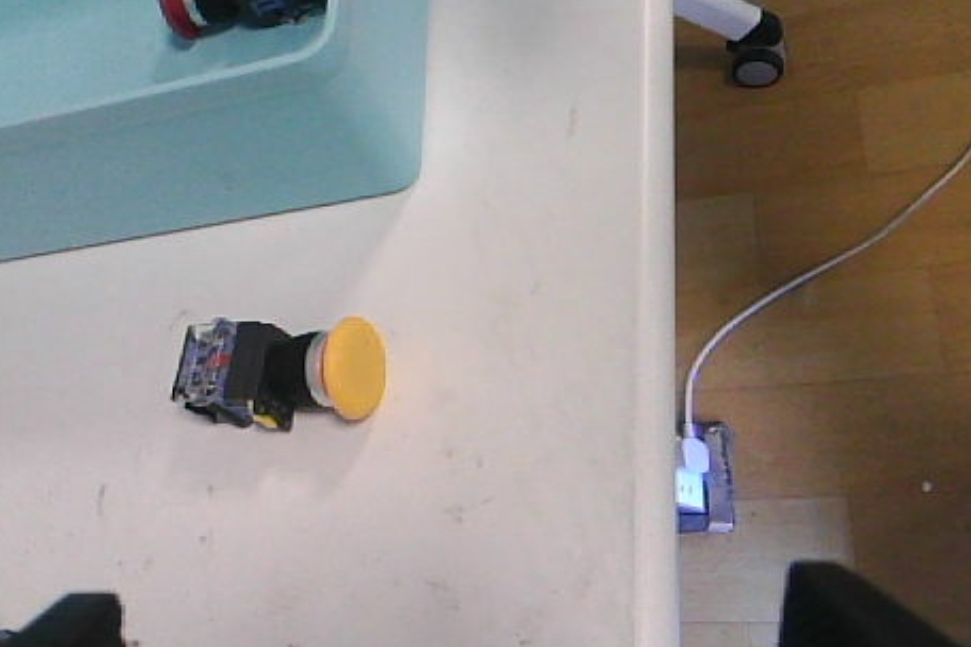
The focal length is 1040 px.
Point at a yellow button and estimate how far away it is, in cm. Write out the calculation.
Location: (354, 350)
Edge pixels: (353, 318), (353, 420)
Span in the image = 420 − 318 = 102 px
Actual span ≈ 3.8 cm
Distance = focal length × actual span / span in the image = 1040 × 3.8 / 102 = 38.7 cm
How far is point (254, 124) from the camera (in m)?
0.39
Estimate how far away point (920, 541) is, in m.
1.07
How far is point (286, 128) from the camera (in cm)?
39.1
